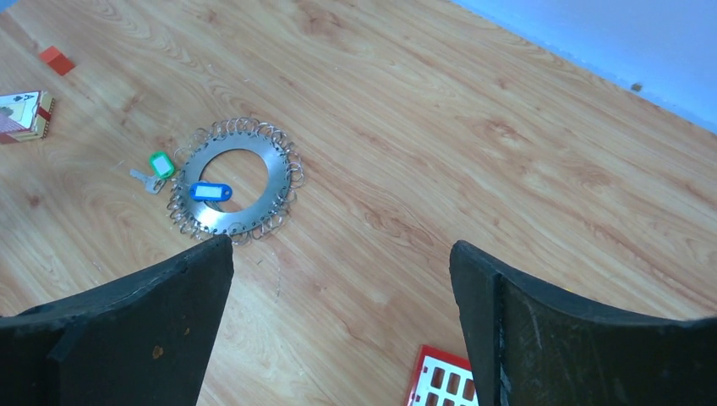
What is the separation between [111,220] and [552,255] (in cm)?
51.0

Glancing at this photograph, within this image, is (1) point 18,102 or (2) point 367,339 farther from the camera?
(1) point 18,102

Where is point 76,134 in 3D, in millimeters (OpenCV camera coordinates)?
(-374, -89, 482)

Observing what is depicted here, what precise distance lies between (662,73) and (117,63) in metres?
0.740

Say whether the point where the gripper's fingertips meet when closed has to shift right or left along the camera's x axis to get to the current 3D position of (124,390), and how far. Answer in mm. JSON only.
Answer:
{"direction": "left", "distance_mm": 44}

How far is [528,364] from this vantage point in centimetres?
8.1

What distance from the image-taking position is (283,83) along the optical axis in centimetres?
49.9

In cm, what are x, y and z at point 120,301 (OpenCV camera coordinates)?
(-5.5, 2.4, 8.5)

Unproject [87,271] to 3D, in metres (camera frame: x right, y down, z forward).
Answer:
(-0.304, 0.080, 0.409)

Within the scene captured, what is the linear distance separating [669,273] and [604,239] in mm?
68

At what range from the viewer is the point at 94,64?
529mm

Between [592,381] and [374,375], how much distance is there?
1.069 feet

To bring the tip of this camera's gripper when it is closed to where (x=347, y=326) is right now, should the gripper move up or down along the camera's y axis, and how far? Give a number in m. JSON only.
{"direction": "down", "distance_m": 0.111}

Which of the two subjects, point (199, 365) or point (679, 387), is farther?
point (199, 365)

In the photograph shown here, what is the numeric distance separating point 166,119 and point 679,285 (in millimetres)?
632

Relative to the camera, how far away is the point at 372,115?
47.2 cm

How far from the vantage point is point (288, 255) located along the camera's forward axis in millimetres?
405

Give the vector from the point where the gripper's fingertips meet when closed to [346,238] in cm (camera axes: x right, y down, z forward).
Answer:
(-0.4, 2.4, 26.1)

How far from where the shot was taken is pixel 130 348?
0.081 meters

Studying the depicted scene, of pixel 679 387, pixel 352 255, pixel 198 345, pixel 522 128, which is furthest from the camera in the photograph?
pixel 522 128

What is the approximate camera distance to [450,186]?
42.9 cm

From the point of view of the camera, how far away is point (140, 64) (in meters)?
0.525

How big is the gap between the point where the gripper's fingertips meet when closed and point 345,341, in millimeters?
252

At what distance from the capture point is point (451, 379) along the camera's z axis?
321 mm

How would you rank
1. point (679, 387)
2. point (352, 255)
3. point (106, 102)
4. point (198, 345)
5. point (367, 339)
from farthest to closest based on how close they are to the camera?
1. point (106, 102)
2. point (352, 255)
3. point (367, 339)
4. point (198, 345)
5. point (679, 387)

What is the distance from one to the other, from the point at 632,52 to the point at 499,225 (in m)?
0.292

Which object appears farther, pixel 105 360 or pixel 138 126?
pixel 138 126
